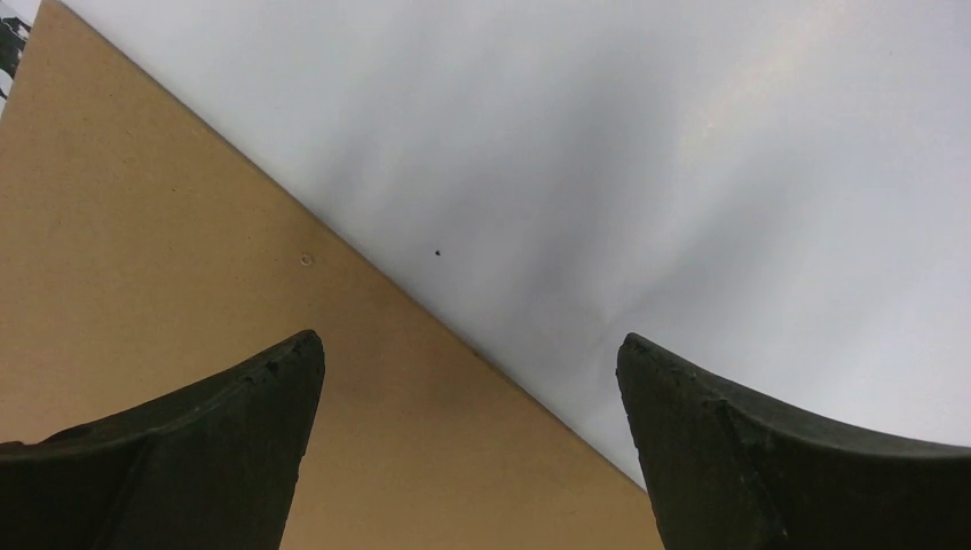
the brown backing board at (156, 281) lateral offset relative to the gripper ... left: 11.4 centimetres
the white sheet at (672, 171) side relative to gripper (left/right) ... right
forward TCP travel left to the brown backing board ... 3.1 centimetres
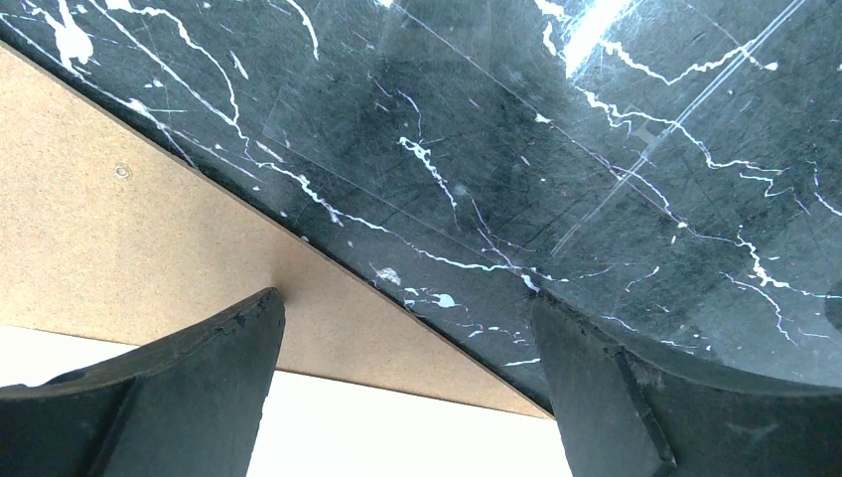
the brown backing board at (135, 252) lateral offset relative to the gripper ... left: 9.1 centimetres
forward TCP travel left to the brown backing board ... 0.7 centimetres
